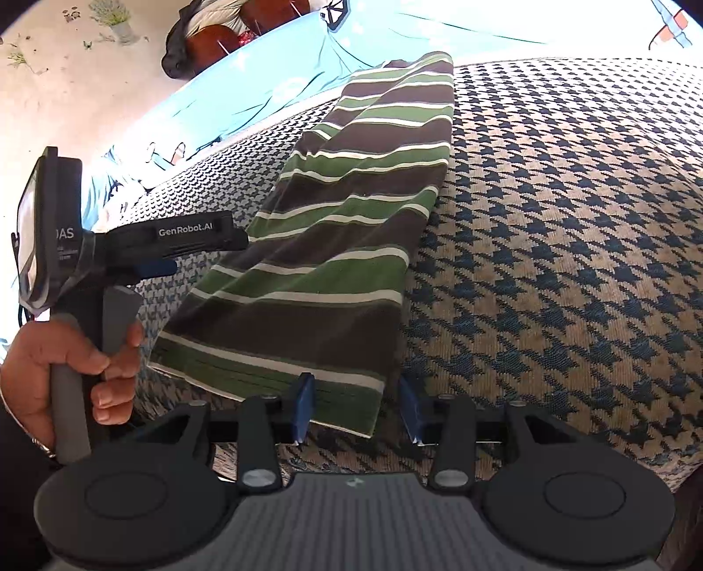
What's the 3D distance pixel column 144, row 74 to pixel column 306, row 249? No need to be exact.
1813mm.
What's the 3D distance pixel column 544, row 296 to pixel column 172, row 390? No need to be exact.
277mm.
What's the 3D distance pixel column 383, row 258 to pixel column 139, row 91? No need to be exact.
1780mm.
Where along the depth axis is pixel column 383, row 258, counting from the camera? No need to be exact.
199mm.
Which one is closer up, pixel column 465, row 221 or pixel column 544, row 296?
Pixel column 544, row 296.
